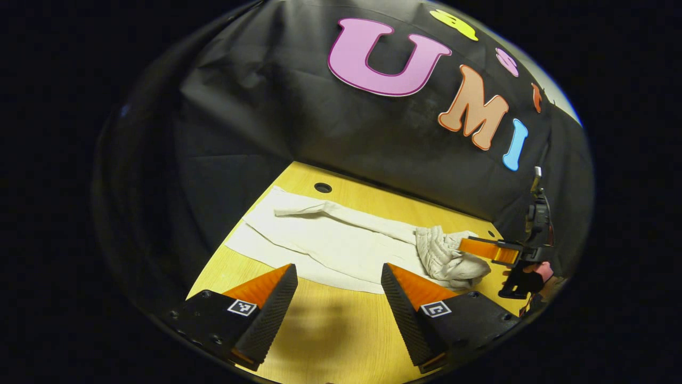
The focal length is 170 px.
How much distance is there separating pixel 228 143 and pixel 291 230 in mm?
378

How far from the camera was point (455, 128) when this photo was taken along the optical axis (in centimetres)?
42.4

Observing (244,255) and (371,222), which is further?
(371,222)

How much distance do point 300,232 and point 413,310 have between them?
0.294m

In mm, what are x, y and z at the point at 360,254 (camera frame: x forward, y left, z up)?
(328, -40, -137)

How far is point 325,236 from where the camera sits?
1.140ft

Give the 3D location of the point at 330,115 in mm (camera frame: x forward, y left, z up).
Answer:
(447, 30, 266)

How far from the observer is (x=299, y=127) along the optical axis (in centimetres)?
47.9

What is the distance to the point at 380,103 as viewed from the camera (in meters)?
0.405

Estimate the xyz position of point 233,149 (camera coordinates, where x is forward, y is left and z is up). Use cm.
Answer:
(44.9, 34.2, 16.7)

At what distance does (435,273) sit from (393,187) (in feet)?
1.320

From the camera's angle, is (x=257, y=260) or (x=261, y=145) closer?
(x=257, y=260)

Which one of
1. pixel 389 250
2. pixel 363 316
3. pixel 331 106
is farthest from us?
pixel 331 106

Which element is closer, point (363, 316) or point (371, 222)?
point (363, 316)

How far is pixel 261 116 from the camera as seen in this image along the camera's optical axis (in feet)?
1.404

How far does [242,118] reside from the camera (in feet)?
1.331

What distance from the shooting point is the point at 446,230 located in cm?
50.9

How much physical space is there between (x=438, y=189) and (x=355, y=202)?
0.368 m

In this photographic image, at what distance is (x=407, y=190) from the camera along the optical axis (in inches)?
24.73

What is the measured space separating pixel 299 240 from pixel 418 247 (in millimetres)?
282

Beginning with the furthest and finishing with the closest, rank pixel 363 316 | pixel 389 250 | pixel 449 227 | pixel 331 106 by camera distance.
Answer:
pixel 449 227 > pixel 331 106 > pixel 389 250 > pixel 363 316

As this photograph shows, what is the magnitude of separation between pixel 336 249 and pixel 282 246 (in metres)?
0.107

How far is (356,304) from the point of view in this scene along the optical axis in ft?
0.757
